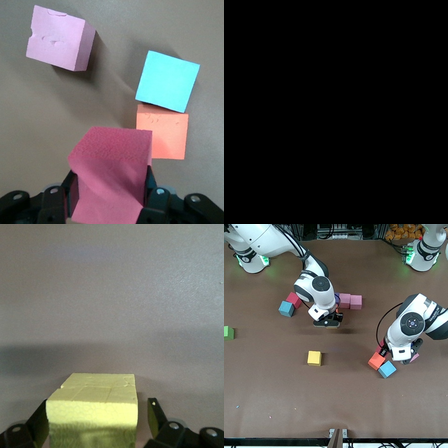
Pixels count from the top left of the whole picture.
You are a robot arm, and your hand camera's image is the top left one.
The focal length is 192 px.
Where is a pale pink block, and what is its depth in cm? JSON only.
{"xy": [58, 37], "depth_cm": 22.2}
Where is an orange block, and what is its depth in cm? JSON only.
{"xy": [162, 136], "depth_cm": 23.6}
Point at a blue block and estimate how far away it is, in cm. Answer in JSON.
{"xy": [168, 81], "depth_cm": 22.2}
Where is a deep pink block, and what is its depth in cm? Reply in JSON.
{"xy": [110, 168], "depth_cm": 13.0}
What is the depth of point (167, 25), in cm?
26.4
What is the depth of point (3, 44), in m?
0.288
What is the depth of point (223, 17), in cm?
25.6
